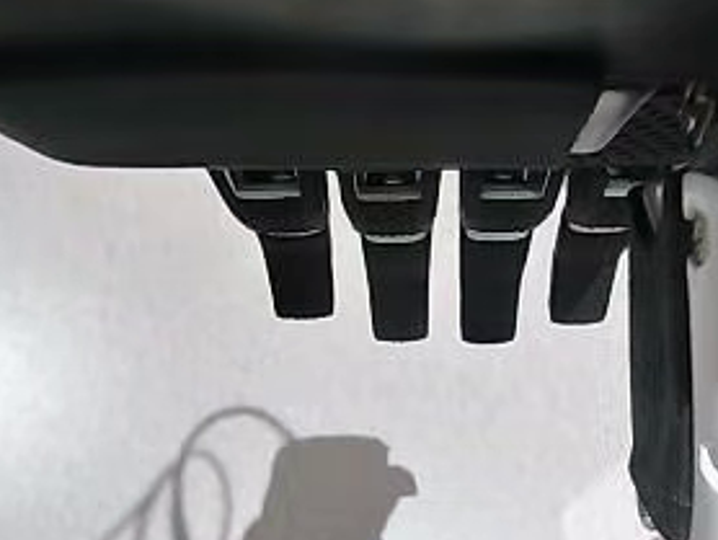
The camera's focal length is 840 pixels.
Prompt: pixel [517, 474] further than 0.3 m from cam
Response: Yes.

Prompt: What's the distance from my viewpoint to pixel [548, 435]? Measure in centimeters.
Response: Roughly 52 cm.

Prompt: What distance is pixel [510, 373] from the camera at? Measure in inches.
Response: Roughly 21 in.

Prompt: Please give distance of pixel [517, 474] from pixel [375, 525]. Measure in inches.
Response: Roughly 4 in.

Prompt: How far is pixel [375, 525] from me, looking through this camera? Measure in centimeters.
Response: Roughly 50 cm.

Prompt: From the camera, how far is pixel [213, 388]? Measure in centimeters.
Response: Roughly 53 cm.

